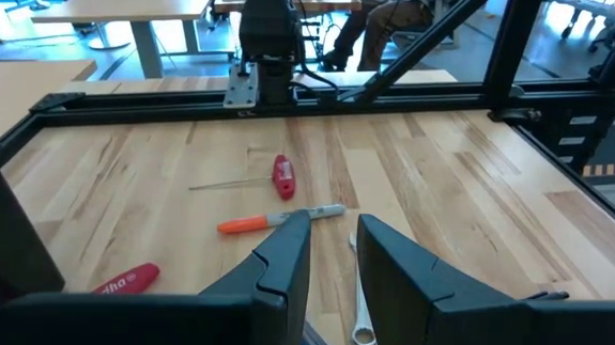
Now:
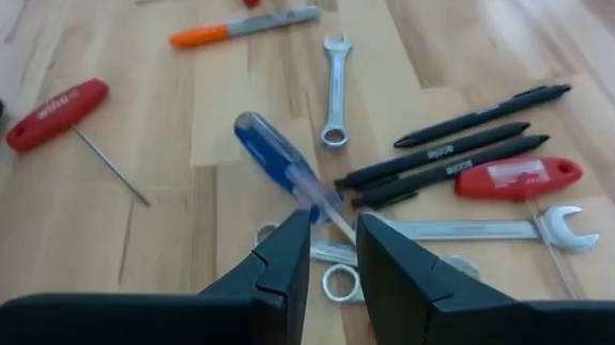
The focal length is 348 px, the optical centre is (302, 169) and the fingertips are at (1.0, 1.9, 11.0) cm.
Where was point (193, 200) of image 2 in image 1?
out of view
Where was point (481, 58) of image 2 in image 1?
[484, 257]
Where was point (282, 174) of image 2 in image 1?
out of view
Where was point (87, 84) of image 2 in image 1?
[142, 268]
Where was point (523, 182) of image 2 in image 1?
out of view
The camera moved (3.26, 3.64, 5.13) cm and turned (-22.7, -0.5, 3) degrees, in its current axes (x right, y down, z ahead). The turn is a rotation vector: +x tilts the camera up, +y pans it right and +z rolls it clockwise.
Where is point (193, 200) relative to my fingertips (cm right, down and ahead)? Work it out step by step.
In image 1: out of view, so can't triangulate
Depth by eye ≈ 22.7 cm
Right of the camera = (x - centre x) · depth / focal length = (193 - 302) · 22.7 / 348 = -7.1 cm
Down from the camera = (y - centre y) · depth / focal length = (200 - 169) · 22.7 / 348 = 2.0 cm
Offset = (right, down, depth) - fingertips = (-7.1, 2.0, 22.7) - (1.0, 1.9, 11.0) = (-8.1, 0.1, 11.7) cm
Between the fingers? no
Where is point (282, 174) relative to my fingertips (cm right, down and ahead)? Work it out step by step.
In image 1: out of view, so can't triangulate
Depth by eye ≈ 22.5 cm
Right of the camera = (x - centre x) · depth / focal length = (282 - 302) · 22.5 / 348 = -1.3 cm
Down from the camera = (y - centre y) · depth / focal length = (174 - 169) · 22.5 / 348 = 0.3 cm
Offset = (right, down, depth) - fingertips = (-1.3, 0.3, 22.5) - (1.0, 1.9, 11.0) = (-2.3, -1.6, 11.5) cm
Between the fingers? no
